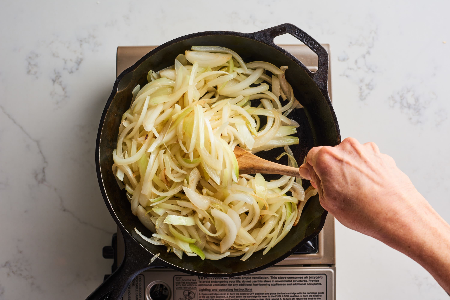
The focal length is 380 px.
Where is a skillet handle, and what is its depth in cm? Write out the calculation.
Pixel: (307, 42)
Edges: (270, 27), (327, 71)
Apparent span = √((327 - 270)² + (71 - 27)²) = 72 px
Physical span ≈ 9.0 cm
Distance from the camera = focal length · physical span / apparent span = 380 · 9.0 / 72 = 47.5 cm
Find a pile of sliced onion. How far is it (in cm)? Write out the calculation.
Pixel: (204, 157)
Edges: (205, 46), (211, 258)
Apparent span = √((211 - 205)² + (258 - 46)²) = 212 px
Physical span ≈ 28.2 cm
Distance from the camera = focal length · physical span / apparent span = 380 · 28.2 / 212 = 50.5 cm
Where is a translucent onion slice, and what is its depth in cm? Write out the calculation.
Pixel: (221, 51)
Edges: (192, 46), (246, 67)
Apparent span = √((246 - 192)² + (67 - 46)²) = 58 px
Physical span ≈ 7.9 cm
Distance from the camera = focal length · physical span / apparent span = 380 · 7.9 / 58 = 51.8 cm
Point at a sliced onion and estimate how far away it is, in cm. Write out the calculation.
Pixel: (207, 58)
Edges: (184, 55), (229, 60)
Apparent span = √((229 - 184)² + (60 - 55)²) = 45 px
Physical span ≈ 6.0 cm
Distance from the camera = focal length · physical span / apparent span = 380 · 6.0 / 45 = 50.7 cm
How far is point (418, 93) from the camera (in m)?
0.612
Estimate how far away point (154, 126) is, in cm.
49.9
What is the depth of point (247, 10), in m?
0.601
